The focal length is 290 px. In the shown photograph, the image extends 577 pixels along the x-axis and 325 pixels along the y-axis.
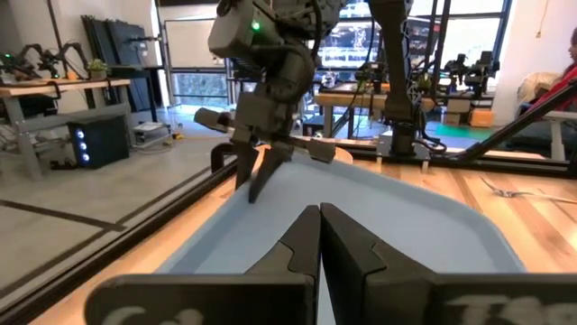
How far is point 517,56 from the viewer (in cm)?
370.1

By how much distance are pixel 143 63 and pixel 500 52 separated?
4913mm

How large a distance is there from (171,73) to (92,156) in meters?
2.419

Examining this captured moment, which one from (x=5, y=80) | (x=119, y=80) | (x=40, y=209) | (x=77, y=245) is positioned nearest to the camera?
(x=77, y=245)

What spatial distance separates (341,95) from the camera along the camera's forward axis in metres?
2.078

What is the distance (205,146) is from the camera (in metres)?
3.553

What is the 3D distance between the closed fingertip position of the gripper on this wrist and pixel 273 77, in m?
0.272

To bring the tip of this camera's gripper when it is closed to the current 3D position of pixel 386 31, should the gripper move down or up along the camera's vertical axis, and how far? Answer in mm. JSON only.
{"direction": "up", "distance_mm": 286}

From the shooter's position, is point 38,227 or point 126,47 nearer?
point 38,227

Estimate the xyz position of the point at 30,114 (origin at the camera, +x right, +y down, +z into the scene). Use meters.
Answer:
(-2.490, -0.489, 2.754)

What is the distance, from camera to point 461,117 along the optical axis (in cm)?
375.4

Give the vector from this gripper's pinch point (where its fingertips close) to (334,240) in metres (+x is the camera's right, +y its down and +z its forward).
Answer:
(0.002, 0.002, -0.029)

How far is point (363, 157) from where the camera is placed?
0.754m

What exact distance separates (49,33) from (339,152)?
14.110 ft

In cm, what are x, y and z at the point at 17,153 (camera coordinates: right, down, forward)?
(-298.3, -12.7, 314.8)

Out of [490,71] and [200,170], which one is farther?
[200,170]

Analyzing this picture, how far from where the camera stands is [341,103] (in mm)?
2022

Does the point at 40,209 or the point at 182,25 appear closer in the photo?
the point at 40,209

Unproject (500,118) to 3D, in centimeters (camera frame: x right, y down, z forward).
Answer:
(286.3, -64.0, 395.3)

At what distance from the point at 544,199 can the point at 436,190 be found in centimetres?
19.0

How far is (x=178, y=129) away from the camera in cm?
396.3

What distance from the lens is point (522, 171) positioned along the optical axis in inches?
25.86

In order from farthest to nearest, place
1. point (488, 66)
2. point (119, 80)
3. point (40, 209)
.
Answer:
point (119, 80) → point (40, 209) → point (488, 66)

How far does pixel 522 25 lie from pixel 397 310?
4.852 m

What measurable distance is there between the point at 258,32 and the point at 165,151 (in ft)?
11.019

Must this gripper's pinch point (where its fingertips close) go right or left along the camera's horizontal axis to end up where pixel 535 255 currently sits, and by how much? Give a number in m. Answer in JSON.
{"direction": "right", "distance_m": 0.316}

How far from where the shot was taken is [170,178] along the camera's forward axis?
8.587ft
